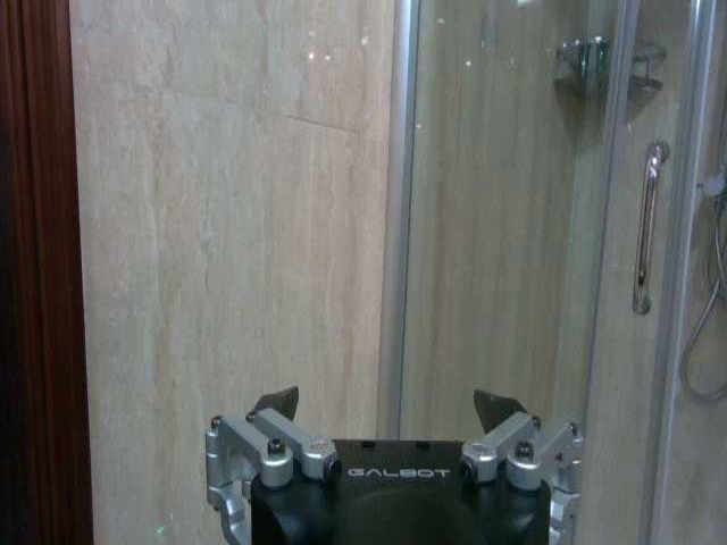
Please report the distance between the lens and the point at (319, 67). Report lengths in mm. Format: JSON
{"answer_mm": 619}
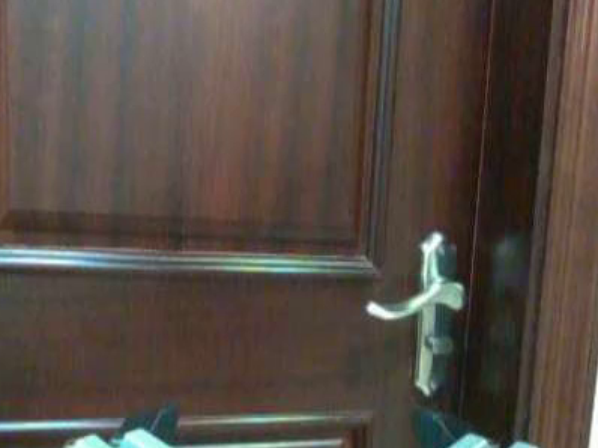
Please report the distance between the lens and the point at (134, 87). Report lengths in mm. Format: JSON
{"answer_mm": 488}
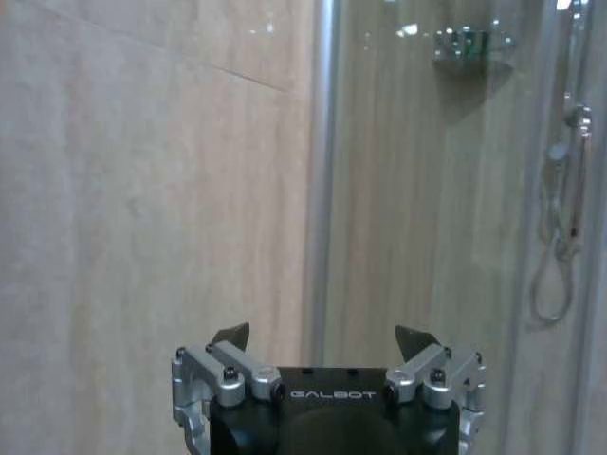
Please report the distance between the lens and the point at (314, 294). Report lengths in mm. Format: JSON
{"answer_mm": 669}
